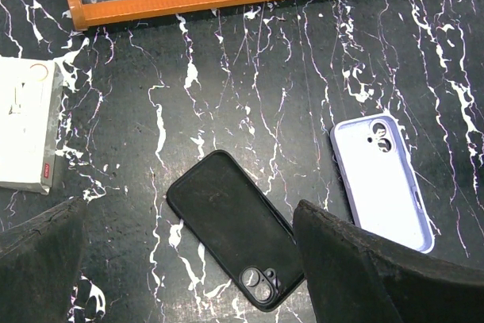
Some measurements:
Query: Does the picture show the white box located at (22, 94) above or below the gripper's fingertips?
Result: In the picture, the white box located at (22, 94) is above the gripper's fingertips.
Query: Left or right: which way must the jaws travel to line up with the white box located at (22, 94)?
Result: Looks like left.
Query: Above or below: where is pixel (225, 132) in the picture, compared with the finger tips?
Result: Pixel (225, 132) appears above the finger tips in the picture.
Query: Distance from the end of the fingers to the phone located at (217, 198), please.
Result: My estimate: 0.185m.
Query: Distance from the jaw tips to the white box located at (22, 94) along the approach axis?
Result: About 0.152m, forward only.
